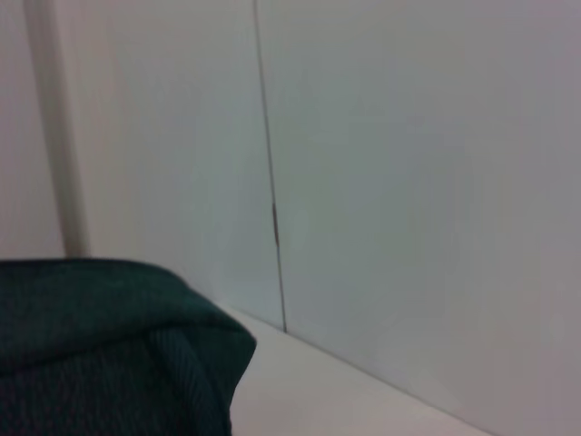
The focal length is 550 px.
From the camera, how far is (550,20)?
0.311 meters

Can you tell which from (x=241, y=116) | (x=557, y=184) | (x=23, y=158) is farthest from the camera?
(x=23, y=158)

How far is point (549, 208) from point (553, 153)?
0.033 meters

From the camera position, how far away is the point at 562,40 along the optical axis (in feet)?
1.012

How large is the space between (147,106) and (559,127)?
54.7 cm

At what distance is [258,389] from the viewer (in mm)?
497

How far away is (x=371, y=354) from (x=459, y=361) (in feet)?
0.305

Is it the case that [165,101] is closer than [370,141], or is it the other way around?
[370,141]

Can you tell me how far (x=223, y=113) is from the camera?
0.580 m

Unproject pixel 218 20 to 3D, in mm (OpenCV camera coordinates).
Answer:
(-78, -199, 552)

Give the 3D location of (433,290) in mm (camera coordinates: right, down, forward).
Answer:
(103, 53, 413)

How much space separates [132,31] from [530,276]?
587 mm

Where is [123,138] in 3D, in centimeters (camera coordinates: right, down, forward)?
(-25.9, -12.1, 82.7)

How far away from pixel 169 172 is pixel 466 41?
46.0 centimetres

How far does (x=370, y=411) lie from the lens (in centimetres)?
45.4

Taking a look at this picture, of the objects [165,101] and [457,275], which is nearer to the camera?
[457,275]

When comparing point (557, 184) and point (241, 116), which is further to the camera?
point (241, 116)

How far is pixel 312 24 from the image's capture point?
17.64 inches

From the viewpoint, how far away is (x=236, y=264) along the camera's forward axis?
628 mm

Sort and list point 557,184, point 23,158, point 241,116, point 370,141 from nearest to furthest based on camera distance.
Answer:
point 557,184 → point 370,141 → point 241,116 → point 23,158

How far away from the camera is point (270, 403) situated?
474 mm

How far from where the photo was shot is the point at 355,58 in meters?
0.421

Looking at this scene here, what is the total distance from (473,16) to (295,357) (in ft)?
1.142
